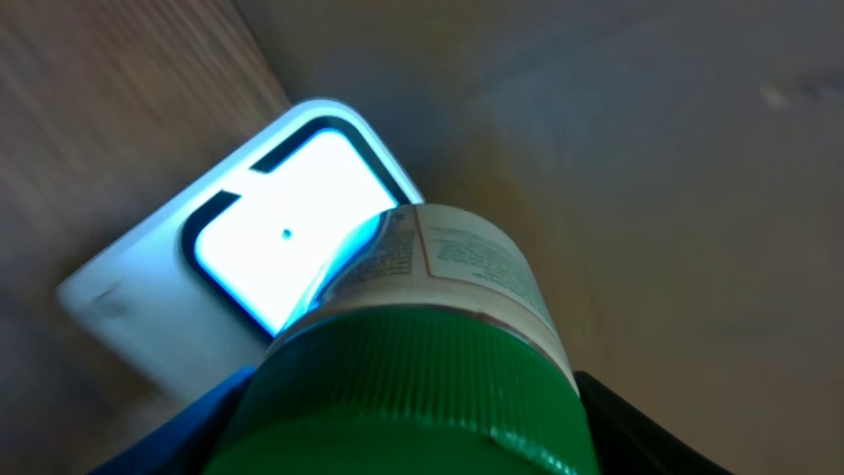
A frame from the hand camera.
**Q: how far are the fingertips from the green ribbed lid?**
~37 millimetres

